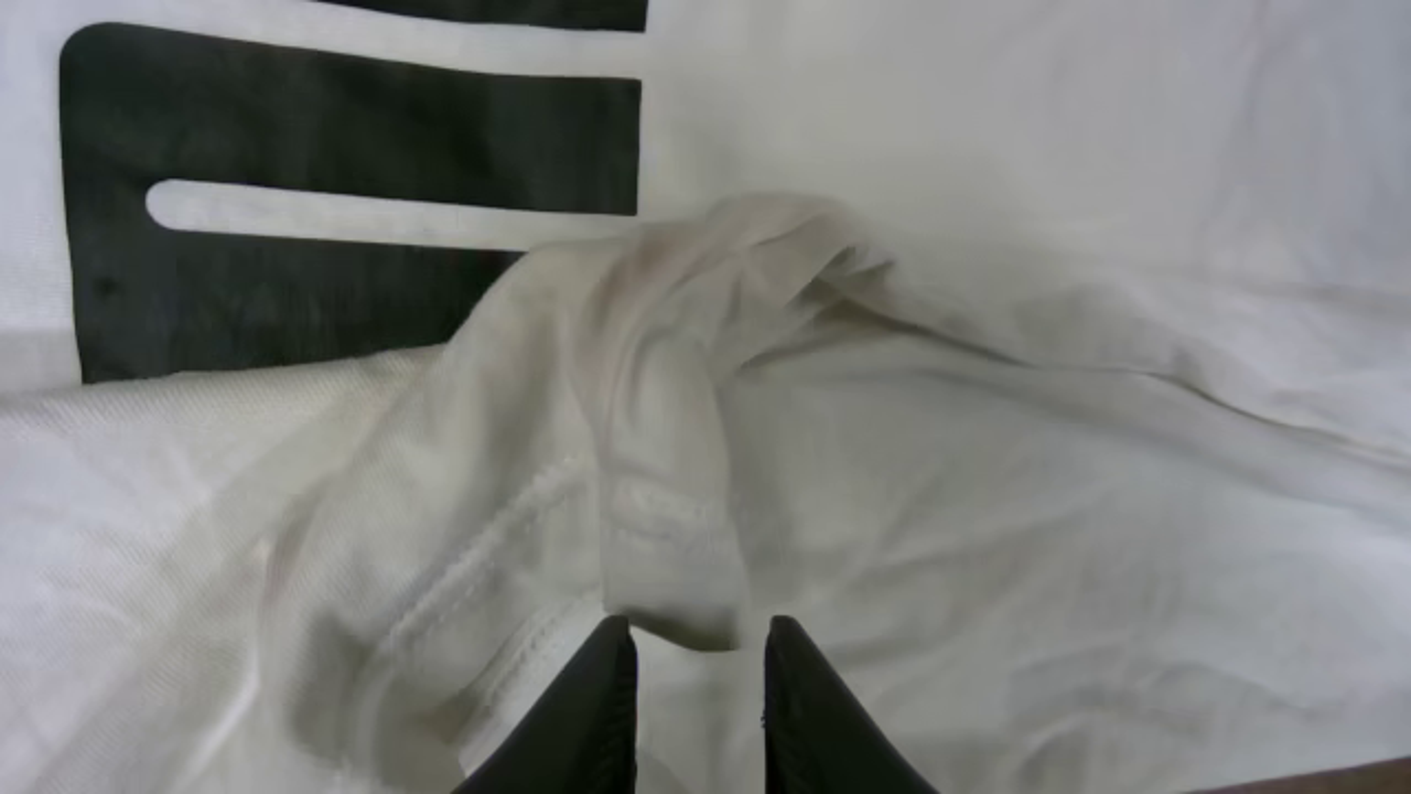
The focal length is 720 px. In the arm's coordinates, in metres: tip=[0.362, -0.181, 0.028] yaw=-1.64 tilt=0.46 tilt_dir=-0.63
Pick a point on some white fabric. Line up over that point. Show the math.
White fabric: at (702, 444)
Where the gripper would land: (656, 581)
Error right in the image ≈ 0.007 m
Error up in the image ≈ 0.025 m
Image right, in the arm's axes = (cos(yaw), sin(yaw)) = (cos(-1.64), sin(-1.64)) = (-0.069, -0.998)
Image up, in the arm's axes = (-sin(yaw), cos(yaw)) = (0.998, -0.069)
Move = error right · image right + error up · image up = 0.007 · (-0.069, -0.998) + 0.025 · (0.998, -0.069) = (0.024, -0.009) m
Target = tip + move = (0.362, -0.181) + (0.024, -0.009) = (0.386, -0.190) m
Distance to move = √(0.024² + (-0.009)²) = 0.026 m
Lined up to begin with (within 0.02 m)? 0.026 ≥ 0.02, so no
